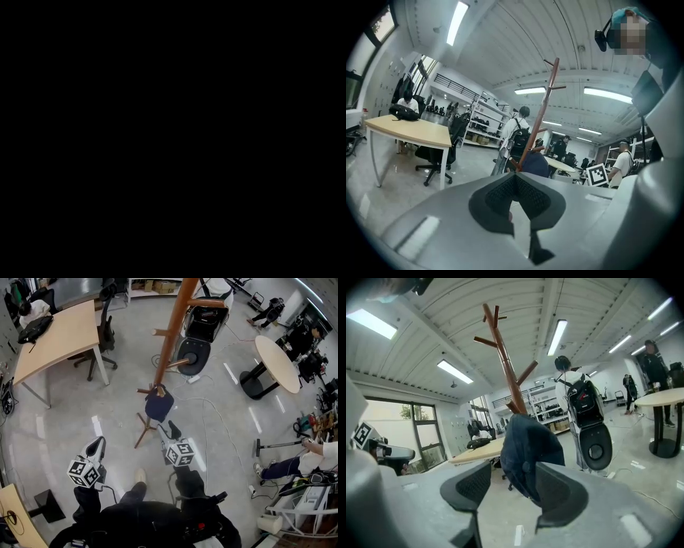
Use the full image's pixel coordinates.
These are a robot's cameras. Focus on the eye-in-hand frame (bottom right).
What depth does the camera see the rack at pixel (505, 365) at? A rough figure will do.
0.26 m, roughly.

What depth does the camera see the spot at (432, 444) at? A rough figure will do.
2.22 m, roughly.

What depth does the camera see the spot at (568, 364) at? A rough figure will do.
0.88 m, roughly.

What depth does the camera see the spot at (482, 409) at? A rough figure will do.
4.78 m, roughly.

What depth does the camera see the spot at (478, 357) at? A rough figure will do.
2.02 m, roughly.

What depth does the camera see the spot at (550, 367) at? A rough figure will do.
3.70 m, roughly.

